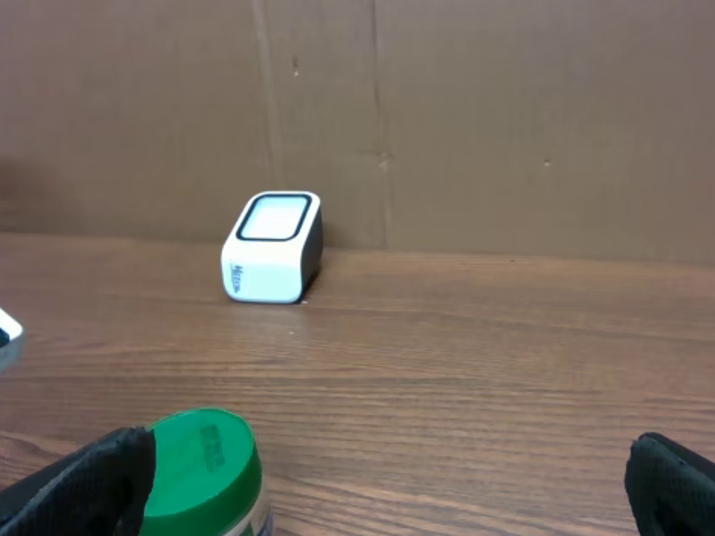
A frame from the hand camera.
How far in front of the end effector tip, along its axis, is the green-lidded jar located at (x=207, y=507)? 0.079 m
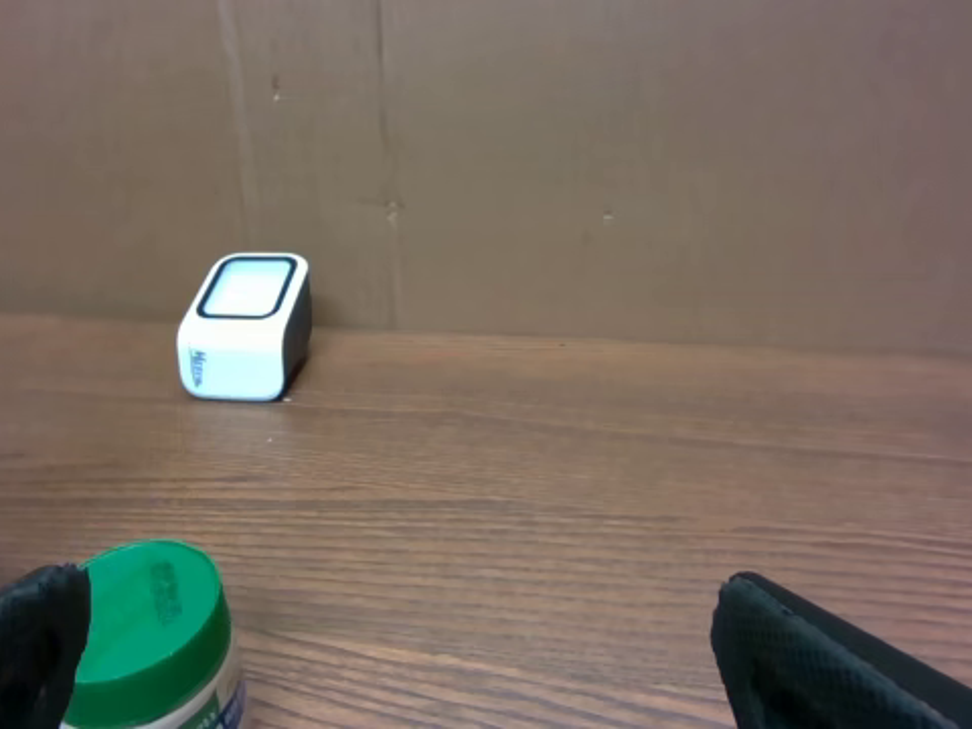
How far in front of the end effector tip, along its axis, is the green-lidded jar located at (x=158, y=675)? 0.078 m
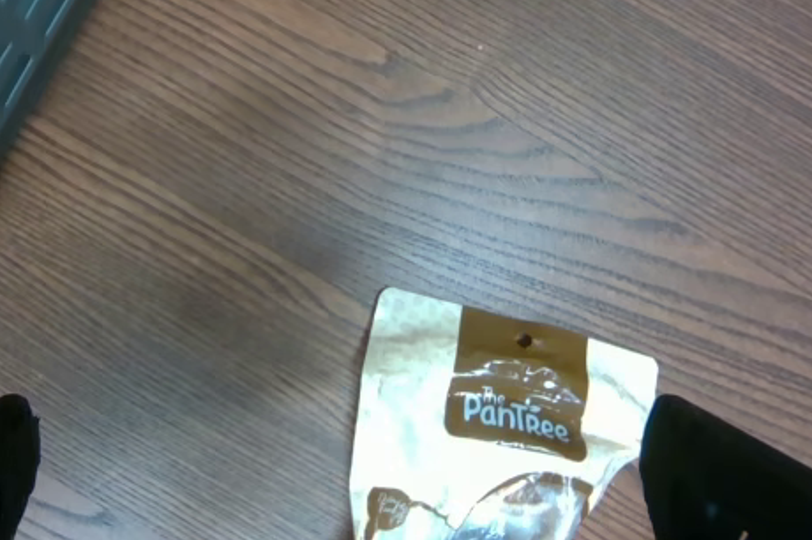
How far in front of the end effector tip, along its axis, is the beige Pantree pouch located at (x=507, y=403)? 0.144 m
